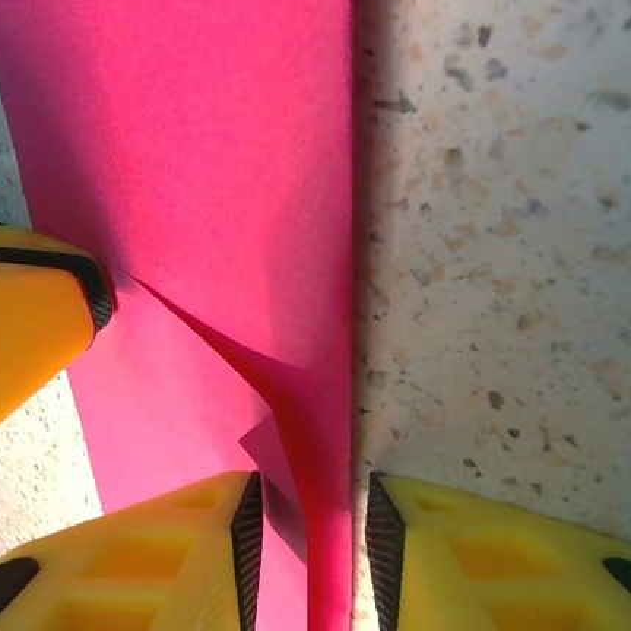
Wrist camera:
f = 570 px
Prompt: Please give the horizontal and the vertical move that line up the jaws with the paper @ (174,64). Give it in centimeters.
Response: left: 2.1 cm and up: 6.4 cm

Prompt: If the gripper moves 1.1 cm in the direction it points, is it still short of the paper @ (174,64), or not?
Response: yes

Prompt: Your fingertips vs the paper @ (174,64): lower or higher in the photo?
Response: lower

